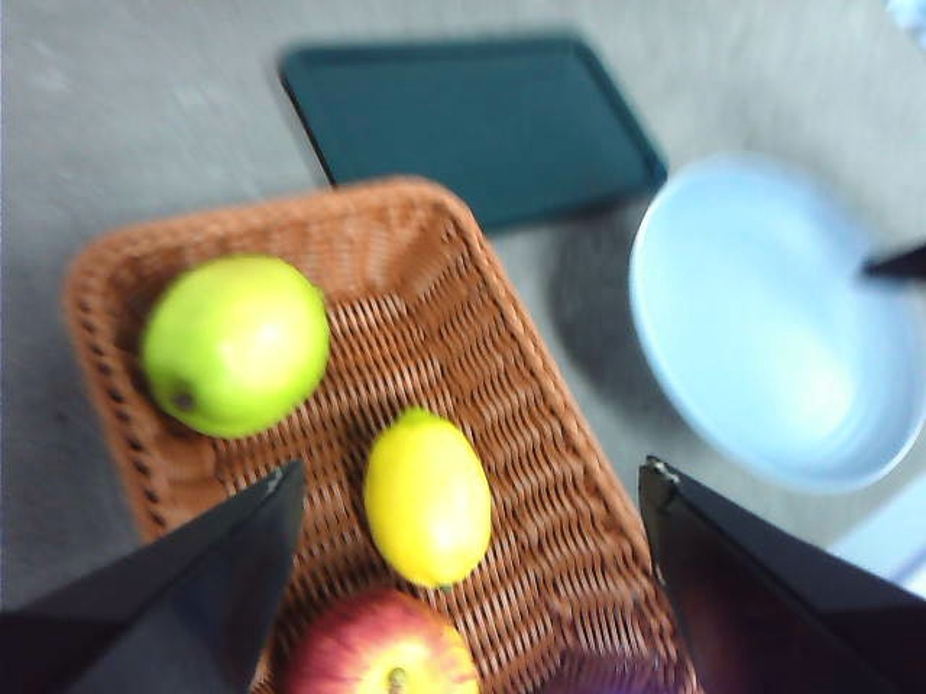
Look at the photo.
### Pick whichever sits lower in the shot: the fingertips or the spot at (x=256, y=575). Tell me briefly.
The spot at (x=256, y=575) is lower in the shot.

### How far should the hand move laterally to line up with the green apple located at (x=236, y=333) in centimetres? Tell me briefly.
About 9.5 cm to the left, I think.

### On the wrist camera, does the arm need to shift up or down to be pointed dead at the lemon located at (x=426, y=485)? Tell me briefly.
The gripper should go down.

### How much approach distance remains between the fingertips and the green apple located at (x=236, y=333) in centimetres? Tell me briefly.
That'd be 13.4 cm.

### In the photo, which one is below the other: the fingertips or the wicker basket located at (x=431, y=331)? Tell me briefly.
In the photo, the fingertips are below the wicker basket located at (x=431, y=331).

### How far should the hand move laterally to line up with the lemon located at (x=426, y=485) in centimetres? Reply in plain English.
Roughly 2.0 cm to the left for the lemon located at (x=426, y=485).

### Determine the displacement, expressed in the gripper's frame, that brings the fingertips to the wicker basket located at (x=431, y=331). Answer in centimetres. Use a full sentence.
Go 2.4 cm to the left, 5.1 cm down and 24.0 cm forward.

